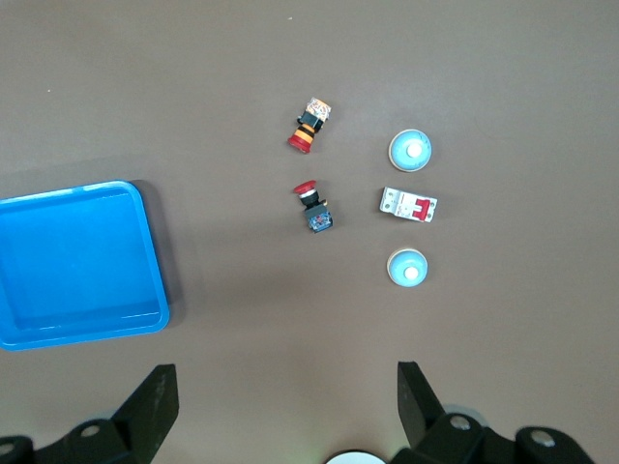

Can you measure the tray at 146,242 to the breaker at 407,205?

16.3 inches

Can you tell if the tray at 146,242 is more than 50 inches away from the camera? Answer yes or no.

No

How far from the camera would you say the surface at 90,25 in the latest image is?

22.7 inches

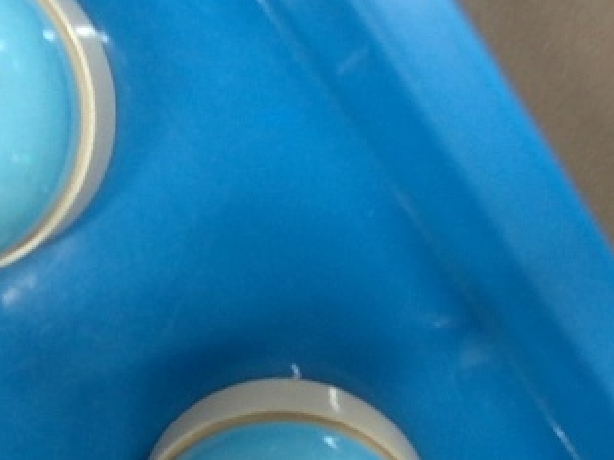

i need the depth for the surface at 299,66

5.8 inches

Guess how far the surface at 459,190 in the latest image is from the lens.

5.0 inches

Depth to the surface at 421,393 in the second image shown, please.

6.3 inches

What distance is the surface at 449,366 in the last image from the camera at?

6.2 inches

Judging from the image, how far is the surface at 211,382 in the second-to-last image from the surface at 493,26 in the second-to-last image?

29.4 inches

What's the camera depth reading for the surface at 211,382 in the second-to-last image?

27.0 inches

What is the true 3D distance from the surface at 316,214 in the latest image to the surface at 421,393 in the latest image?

1.7 inches

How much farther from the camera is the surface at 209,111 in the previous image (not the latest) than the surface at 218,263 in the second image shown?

17.2 inches

